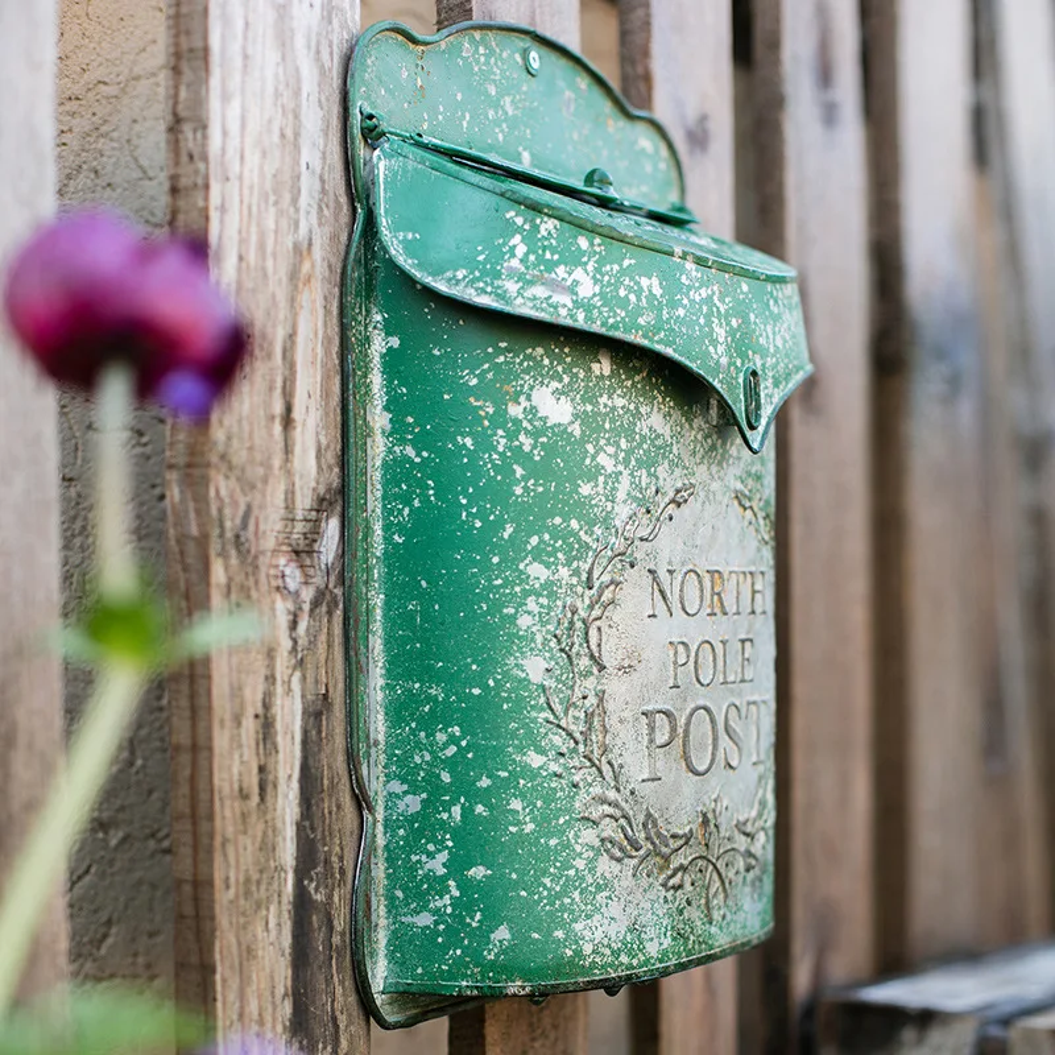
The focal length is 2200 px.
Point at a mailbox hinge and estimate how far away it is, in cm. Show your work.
Pixel: (536, 178)
Edges: (359, 125), (696, 220)
Size in the image = √((696 - 359)² + (220 - 125)²) = 350 px
True size ≈ 13.2 cm
Depth = focal length × true size / size in the image = 2200 × 13.2 / 350 = 83.0 cm
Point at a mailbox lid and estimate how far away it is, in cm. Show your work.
Pixel: (599, 276)
Edges: (369, 181), (809, 359)
Size in the image = √((809 - 369)² + (359 - 181)²) = 475 px
True size ≈ 17.0 cm
Depth = focal length × true size / size in the image = 2200 × 17.0 / 475 = 78.7 cm
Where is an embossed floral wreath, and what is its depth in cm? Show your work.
Pixel: (591, 741)
Edges: (591, 559), (710, 915)
Size in the image = √((710 - 591)² + (915 - 559)²) = 375 px
True size ≈ 13.8 cm
Depth = focal length × true size / size in the image = 2200 × 13.8 / 375 = 81.0 cm
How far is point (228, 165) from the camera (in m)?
0.748
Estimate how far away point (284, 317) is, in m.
0.769
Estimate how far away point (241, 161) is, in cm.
75.3
